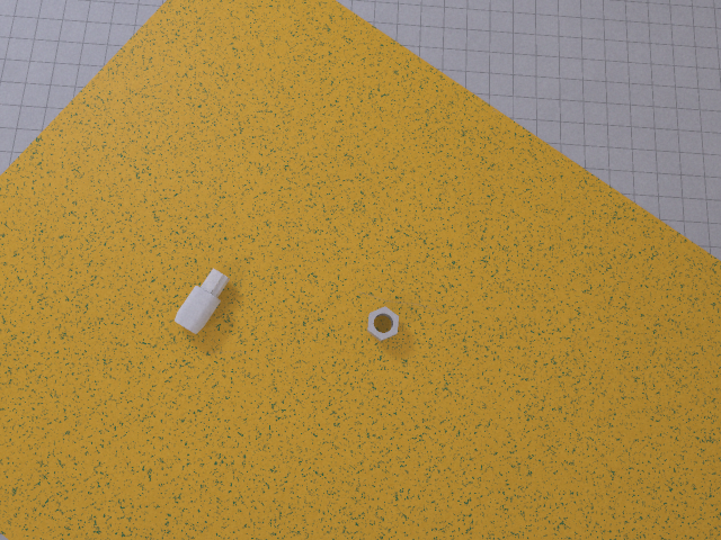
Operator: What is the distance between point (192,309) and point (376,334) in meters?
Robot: Approx. 0.119m.
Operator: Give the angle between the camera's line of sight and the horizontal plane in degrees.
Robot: Approx. 78 degrees.
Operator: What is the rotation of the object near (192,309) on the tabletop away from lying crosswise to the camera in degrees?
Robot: Approx. 59 degrees.
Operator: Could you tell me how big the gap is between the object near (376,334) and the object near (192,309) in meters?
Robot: Approx. 0.095m.
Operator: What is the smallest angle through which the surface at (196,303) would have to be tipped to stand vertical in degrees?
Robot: Approx. 88 degrees.
